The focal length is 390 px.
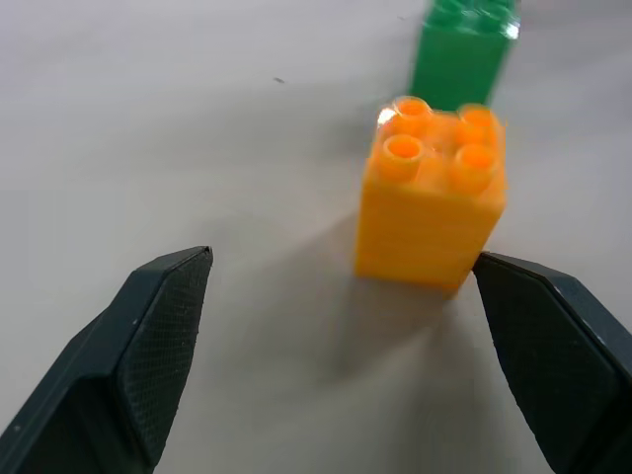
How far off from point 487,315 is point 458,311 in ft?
0.03

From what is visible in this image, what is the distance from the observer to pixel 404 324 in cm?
10.4

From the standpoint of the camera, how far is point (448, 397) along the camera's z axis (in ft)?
0.29

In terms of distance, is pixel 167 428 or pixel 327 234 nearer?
pixel 167 428

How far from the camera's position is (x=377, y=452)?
84 mm

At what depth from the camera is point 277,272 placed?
0.12m

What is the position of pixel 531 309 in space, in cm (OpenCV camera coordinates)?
(4.2, 1.4, 7.5)

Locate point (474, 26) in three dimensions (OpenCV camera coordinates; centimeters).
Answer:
(5.4, -7.3, 13.2)

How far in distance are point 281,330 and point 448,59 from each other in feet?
0.37

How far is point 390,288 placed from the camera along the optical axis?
0.366 ft

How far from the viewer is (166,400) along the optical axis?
0.226 ft

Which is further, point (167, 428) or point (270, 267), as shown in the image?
point (270, 267)

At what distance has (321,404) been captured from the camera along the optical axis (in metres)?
0.09

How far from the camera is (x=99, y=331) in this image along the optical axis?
61 mm

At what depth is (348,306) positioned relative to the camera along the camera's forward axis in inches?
4.27

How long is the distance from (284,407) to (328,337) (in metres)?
0.02

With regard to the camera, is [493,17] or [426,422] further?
[493,17]

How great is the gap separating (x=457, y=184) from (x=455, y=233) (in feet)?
0.04

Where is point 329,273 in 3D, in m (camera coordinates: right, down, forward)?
(0.004, 0.010, 0.115)

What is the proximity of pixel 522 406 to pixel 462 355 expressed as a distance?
20 mm
